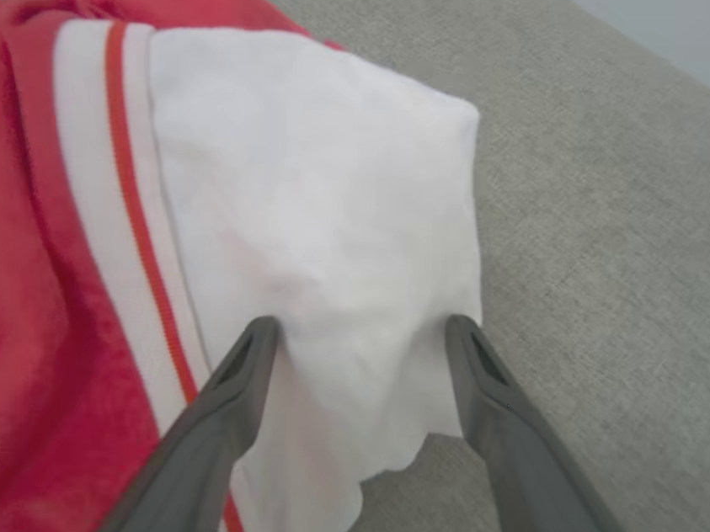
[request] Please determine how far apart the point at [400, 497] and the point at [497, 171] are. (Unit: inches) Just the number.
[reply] 5.0
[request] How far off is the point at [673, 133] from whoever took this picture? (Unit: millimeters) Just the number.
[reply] 196
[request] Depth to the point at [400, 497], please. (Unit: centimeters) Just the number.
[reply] 12.4
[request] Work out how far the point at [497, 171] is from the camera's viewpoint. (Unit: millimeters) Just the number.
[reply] 173
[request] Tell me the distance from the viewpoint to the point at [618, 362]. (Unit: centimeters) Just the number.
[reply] 14.3
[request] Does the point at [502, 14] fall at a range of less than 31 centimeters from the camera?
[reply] Yes.
